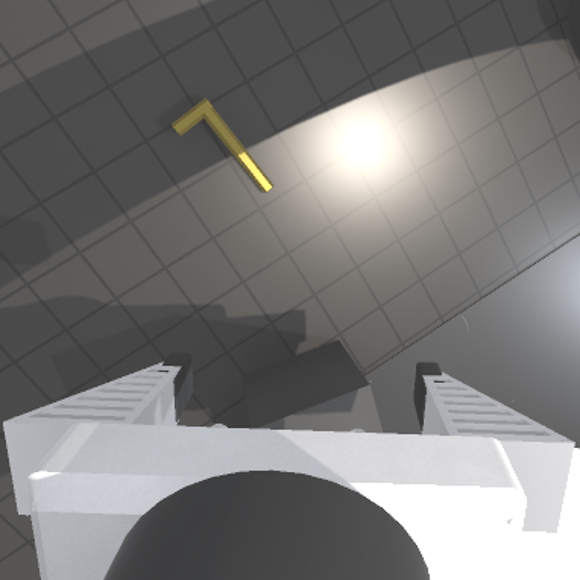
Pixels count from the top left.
### Distance between end-effector fingertips and the cube?
The cube lies roughly 2 inches from the fingertips.

### how far left-right is the spot at pixel (368, 76) relative to the hand
The lateral offset of the spot at pixel (368, 76) from the gripper fingertips is 1 inch right.

### Does the hex key appear on the right-hand side relative to the gripper? True or false?
false

### Q: fingertip offset to the spot at pixel (571, 155) in gripper frame?
I can touch the spot at pixel (571, 155) with my fingertips by moving 6 inches right, 3 inches up and 5 inches forward.

